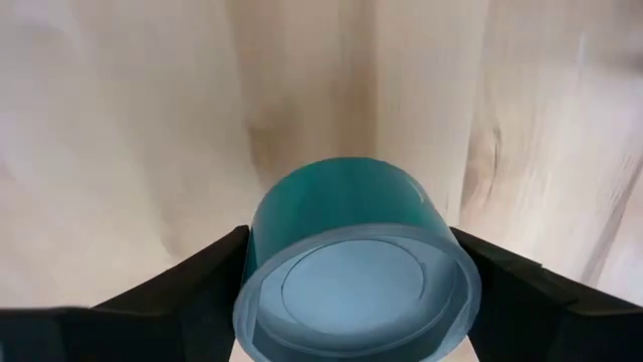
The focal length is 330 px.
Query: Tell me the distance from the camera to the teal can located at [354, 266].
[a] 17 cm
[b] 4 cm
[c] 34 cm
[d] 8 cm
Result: [d]
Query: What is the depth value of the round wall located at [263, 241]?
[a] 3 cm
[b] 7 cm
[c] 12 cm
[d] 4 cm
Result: [b]
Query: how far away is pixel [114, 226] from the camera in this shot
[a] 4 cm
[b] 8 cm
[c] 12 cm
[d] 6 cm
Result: [c]
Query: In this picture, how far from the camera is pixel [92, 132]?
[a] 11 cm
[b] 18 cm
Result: [a]
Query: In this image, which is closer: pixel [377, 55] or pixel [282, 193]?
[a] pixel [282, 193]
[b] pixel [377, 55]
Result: [a]
